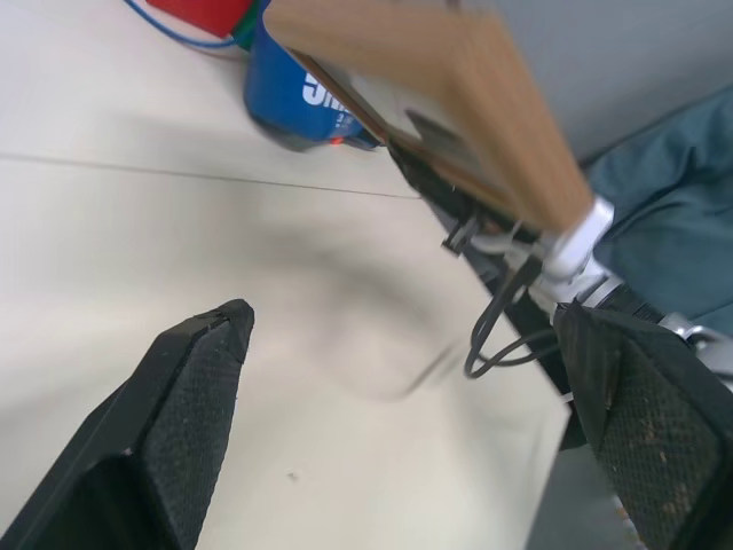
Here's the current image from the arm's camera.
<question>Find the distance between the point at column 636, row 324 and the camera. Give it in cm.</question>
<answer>8.0</answer>
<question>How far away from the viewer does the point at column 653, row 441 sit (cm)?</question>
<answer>6.8</answer>
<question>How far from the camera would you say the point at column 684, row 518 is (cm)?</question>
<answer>6.1</answer>
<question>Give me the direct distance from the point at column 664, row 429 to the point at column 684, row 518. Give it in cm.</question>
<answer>1.2</answer>
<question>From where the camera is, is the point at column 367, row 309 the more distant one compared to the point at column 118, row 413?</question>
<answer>yes</answer>
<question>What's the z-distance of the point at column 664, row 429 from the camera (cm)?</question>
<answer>6.5</answer>
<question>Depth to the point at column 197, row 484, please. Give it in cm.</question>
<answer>7.2</answer>
